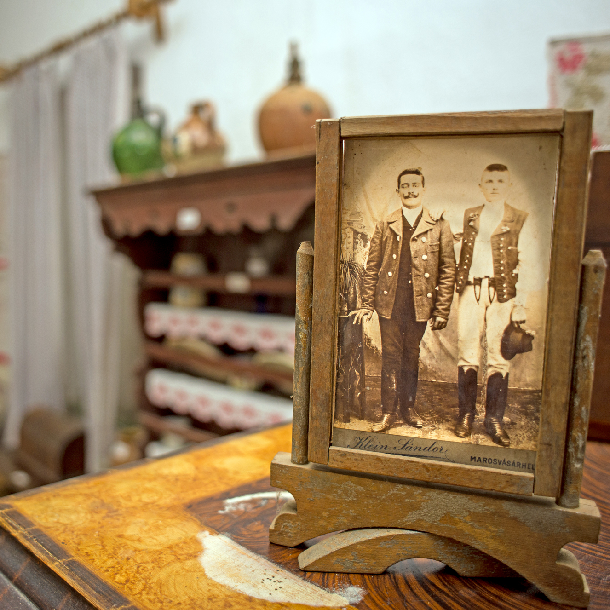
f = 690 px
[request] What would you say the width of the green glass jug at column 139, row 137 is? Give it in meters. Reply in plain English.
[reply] Side to side, the width of the green glass jug at column 139, row 137 is about 0.13 m.
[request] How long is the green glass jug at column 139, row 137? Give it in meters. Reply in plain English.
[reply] The actual length of the green glass jug at column 139, row 137 is close to 0.30 m.
